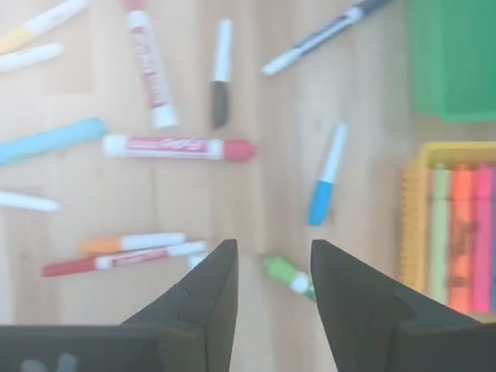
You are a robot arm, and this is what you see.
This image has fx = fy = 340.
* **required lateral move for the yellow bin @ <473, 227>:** right
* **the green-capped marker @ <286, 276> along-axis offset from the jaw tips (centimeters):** 14
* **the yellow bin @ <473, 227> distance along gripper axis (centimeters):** 15
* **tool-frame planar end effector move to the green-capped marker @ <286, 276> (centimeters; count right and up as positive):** [3, -11]
